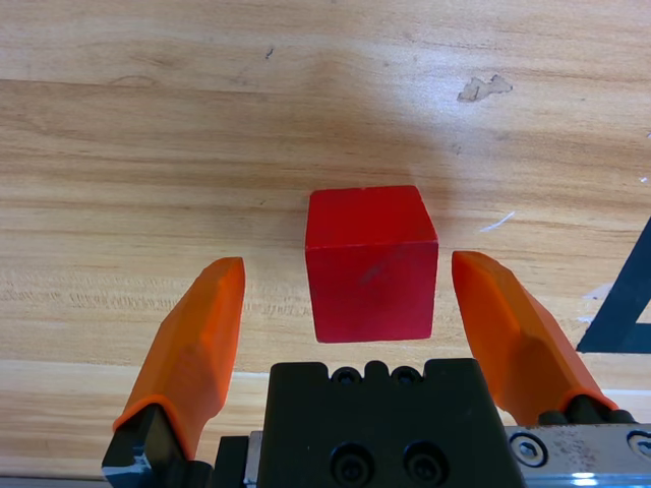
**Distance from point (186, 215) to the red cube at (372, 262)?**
Roughly 0.081 m.

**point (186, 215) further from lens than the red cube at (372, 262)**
Yes.

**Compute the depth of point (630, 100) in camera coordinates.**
It's roughly 0.133 m from the lens.

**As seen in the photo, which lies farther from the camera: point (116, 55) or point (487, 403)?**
Probably point (116, 55).

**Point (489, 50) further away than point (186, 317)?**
Yes.

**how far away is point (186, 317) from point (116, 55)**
About 0.090 m.

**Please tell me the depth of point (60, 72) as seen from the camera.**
That's 0.132 m.

